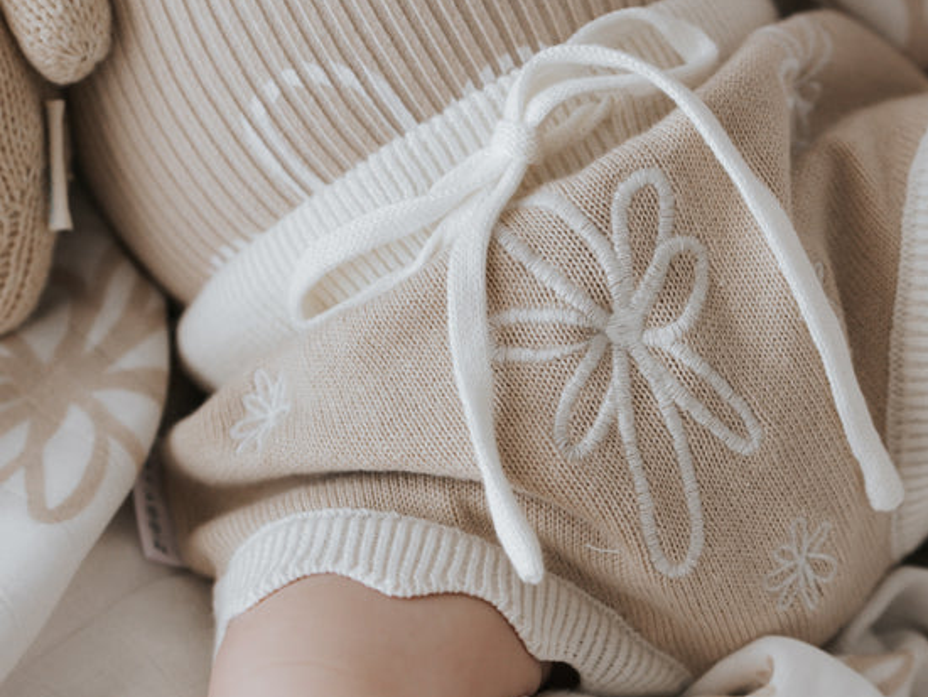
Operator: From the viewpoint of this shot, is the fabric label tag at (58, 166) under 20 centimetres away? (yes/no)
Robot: No
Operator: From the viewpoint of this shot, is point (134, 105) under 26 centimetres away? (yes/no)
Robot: No
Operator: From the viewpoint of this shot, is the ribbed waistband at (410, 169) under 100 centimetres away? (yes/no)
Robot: Yes
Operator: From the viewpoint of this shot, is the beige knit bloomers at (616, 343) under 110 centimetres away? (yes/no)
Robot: Yes
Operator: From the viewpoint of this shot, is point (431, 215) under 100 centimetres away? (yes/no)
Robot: Yes
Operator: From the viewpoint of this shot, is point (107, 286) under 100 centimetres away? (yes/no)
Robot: Yes
